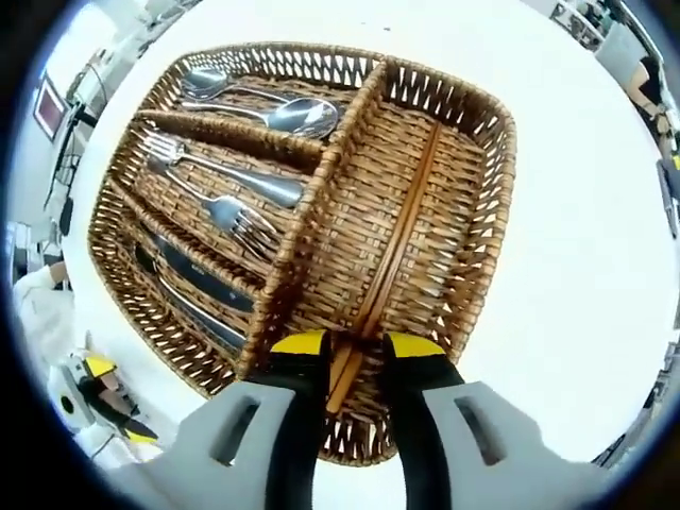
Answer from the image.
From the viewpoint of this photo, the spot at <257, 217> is 141 millimeters away.
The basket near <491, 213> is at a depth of 101 millimeters.
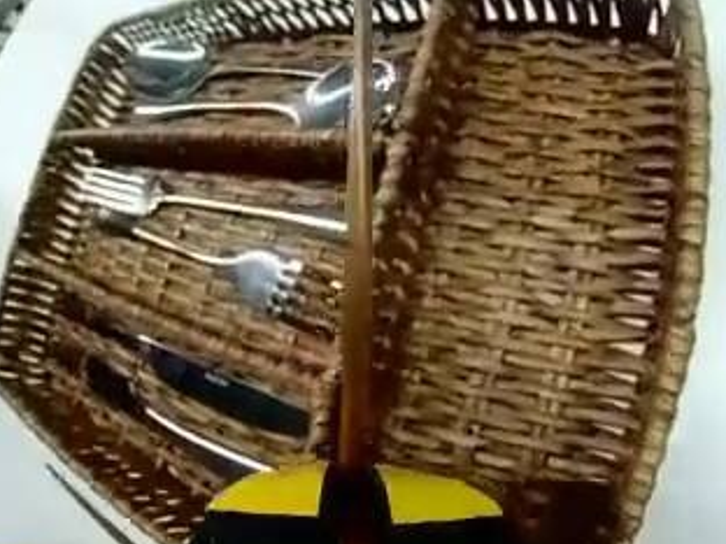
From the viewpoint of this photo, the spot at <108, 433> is 235 millimeters away.
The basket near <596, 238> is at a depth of 153 millimeters.
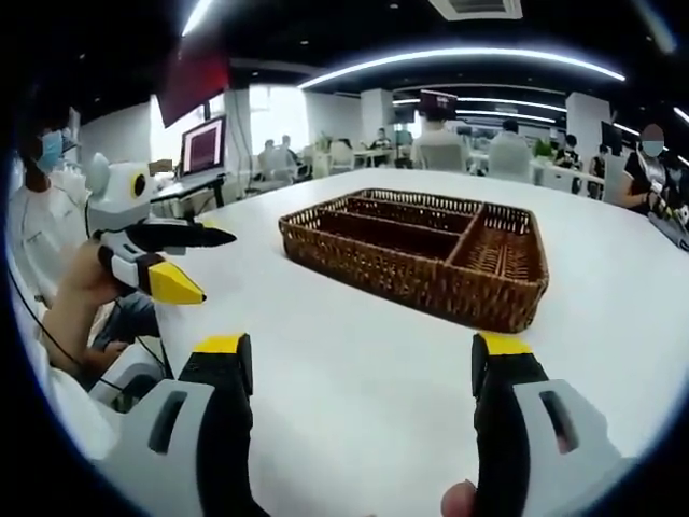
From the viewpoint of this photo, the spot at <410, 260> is 203 millimeters away.
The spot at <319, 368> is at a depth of 154 millimeters.
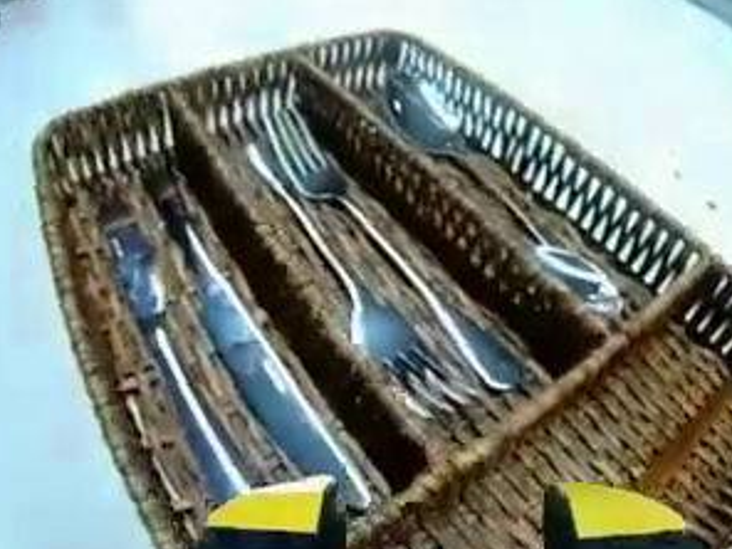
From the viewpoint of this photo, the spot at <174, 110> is 262 millimeters away.
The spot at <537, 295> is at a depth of 196 millimeters.
